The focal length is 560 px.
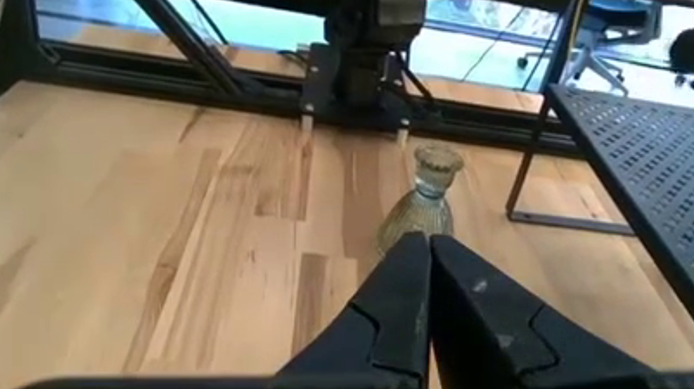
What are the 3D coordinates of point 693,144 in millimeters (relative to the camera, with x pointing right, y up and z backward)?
(266, 38, -413)

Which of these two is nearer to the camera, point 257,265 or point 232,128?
point 257,265

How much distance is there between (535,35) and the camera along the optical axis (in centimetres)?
343.6

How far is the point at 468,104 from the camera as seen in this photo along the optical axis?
698 mm

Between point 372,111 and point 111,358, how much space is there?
14.79 inches

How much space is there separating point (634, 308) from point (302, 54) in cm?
50.2

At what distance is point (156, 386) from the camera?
0.036 m

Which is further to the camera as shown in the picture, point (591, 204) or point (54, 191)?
point (591, 204)

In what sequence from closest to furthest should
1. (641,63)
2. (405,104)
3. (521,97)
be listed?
(405,104)
(521,97)
(641,63)

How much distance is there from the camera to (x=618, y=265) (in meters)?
0.502

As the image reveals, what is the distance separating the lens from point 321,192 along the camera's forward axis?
523mm

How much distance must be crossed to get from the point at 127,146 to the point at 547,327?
0.522 m

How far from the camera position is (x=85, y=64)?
62.2 cm

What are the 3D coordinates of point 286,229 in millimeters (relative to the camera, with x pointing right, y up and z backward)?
(-49, -28, -474)

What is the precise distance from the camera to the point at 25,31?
22.56 inches

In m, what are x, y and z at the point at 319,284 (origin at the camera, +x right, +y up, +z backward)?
(-0.020, -0.067, -0.427)

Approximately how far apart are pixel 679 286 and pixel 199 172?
392 mm

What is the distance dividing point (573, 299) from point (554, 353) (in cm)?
43.2

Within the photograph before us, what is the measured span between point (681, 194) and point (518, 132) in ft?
1.067

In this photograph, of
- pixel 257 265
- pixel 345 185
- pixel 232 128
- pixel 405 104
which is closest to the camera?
pixel 257 265

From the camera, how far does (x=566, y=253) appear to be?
50.6 cm

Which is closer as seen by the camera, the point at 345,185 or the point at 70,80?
the point at 345,185

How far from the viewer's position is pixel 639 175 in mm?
360
